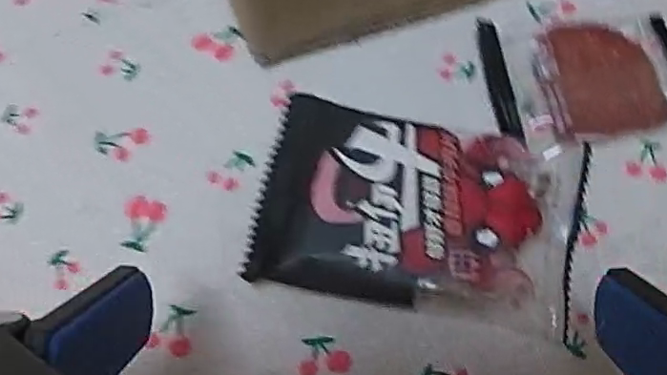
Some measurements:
[INFO] real length of the dark snack packet at x=373, y=208: 88 mm
[INFO] the dark snack packet at x=373, y=208 measured width: 50 mm
[INFO] the dark snack packet at x=373, y=208 depth (from camera): 184 mm
